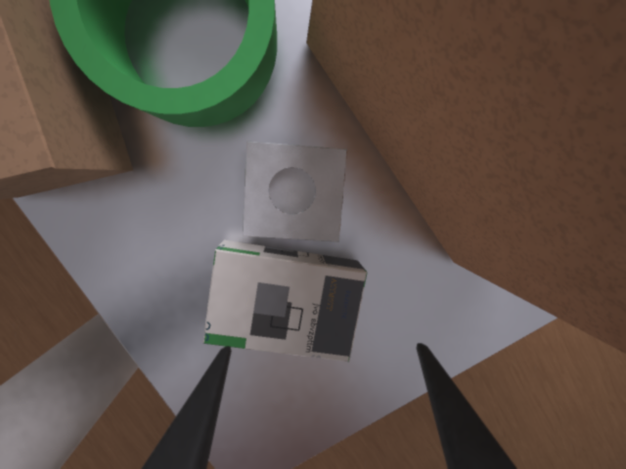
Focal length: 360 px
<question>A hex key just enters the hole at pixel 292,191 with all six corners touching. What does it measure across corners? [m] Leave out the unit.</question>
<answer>0.029</answer>
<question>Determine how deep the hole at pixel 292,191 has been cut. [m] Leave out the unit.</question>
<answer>0.004</answer>
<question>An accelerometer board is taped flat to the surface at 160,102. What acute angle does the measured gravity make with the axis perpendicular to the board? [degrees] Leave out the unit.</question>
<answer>0</answer>
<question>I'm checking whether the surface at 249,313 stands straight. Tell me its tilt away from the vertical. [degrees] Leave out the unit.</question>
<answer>90</answer>
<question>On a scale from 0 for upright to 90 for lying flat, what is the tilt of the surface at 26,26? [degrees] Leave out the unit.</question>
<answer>0</answer>
